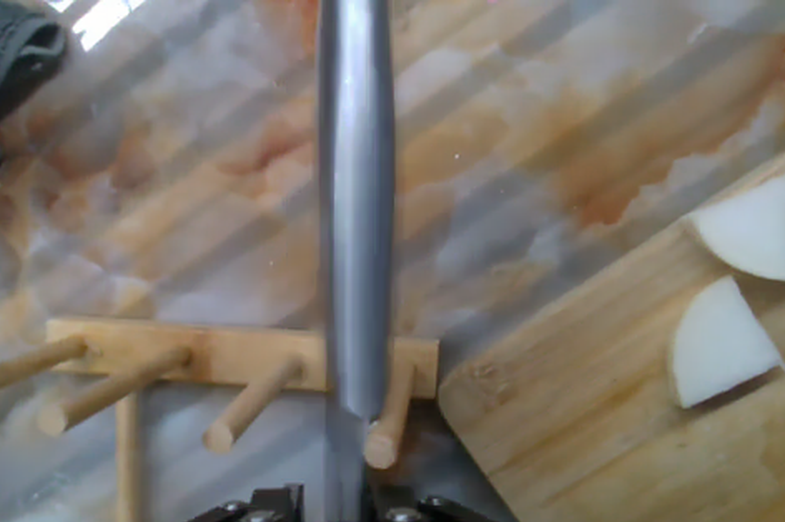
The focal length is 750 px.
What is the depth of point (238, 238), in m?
0.302
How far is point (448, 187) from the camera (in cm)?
28.7
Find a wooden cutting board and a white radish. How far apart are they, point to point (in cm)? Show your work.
Wooden cutting board: pixel (715, 492), depth ≈ 26.8 cm
White radish: pixel (724, 351), depth ≈ 24.8 cm
Offset across the image ≈ 5.2 cm
Depth offset = 26.8 − 24.8 = 2.0 cm
Total distance = √(offset across the image² + depth offset²) = √(5.2² + 2.0²) = 5.6 cm
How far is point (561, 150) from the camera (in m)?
0.279
